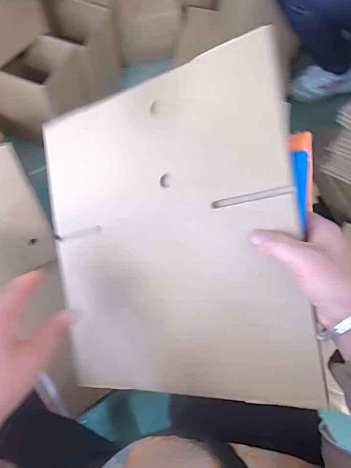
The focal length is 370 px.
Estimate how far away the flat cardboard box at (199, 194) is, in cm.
41.1
